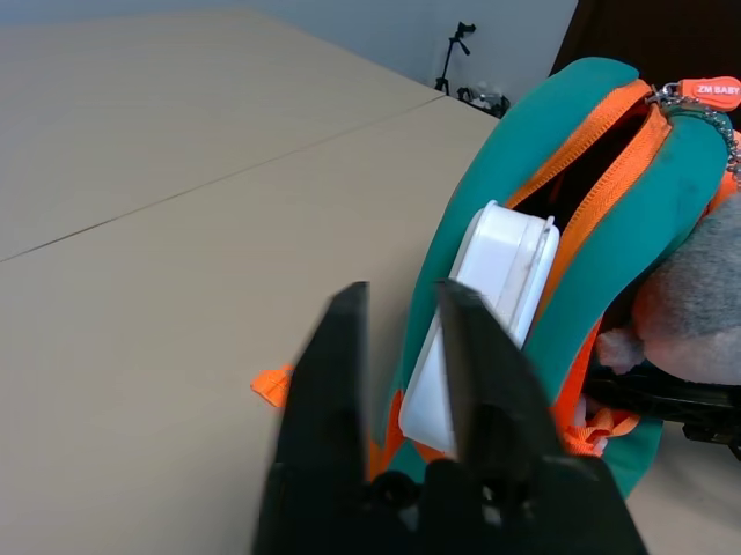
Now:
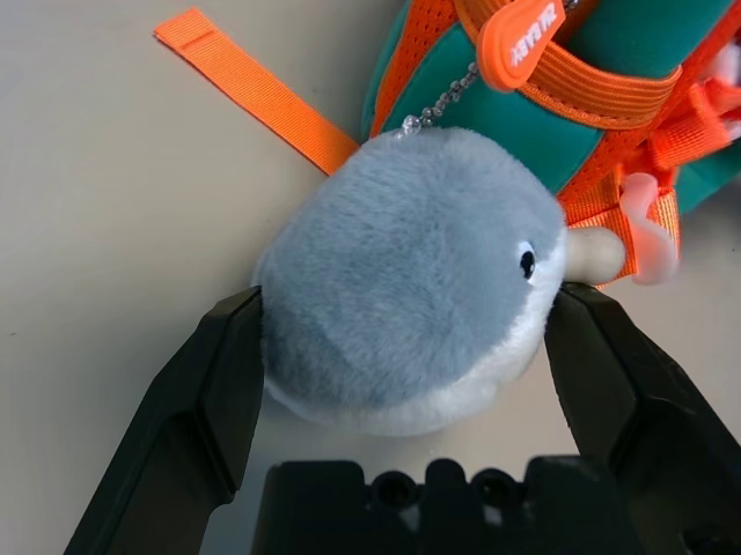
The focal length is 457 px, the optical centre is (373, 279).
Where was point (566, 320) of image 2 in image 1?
on the gripper
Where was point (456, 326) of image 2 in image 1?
out of view
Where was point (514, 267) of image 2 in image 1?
out of view
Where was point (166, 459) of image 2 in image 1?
on the gripper
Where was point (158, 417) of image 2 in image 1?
on the gripper
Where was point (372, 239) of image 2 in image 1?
out of view
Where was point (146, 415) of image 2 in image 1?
on the gripper
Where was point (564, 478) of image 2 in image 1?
on the gripper
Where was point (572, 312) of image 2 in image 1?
on the gripper
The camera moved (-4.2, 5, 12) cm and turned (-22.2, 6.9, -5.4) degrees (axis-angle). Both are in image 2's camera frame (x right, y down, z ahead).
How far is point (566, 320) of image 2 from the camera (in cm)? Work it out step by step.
Same point in image 1: it moves with the camera, so can't triangulate
Depth by eye: about 10.1 cm
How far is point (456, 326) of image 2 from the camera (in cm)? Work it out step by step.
Same point in image 1: out of view, so can't triangulate
Depth by eye: about 9.7 cm
